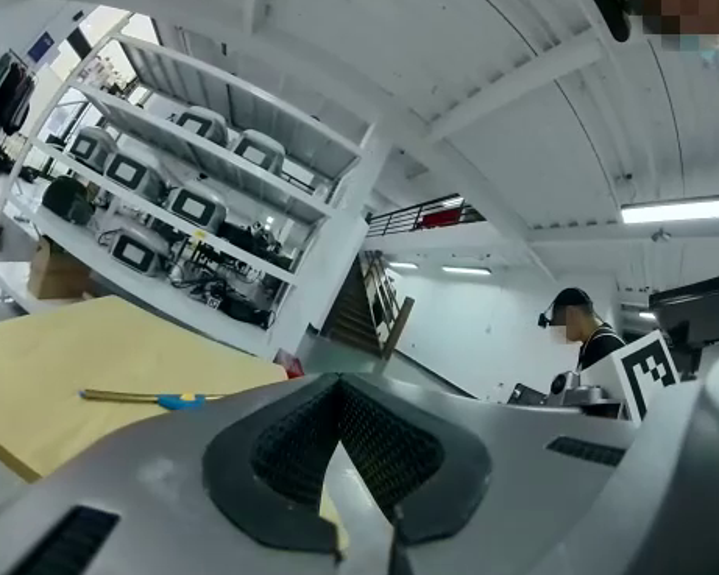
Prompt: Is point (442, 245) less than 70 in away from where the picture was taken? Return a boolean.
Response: False

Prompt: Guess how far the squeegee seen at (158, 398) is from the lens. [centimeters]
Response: Approximately 29.6 cm

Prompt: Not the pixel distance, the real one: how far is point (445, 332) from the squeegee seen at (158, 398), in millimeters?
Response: Approximately 5190 mm

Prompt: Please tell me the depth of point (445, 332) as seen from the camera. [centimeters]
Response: Approximately 495.7 cm

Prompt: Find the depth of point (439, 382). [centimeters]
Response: Approximately 439.5 cm

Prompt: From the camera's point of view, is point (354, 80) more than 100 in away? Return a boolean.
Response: False

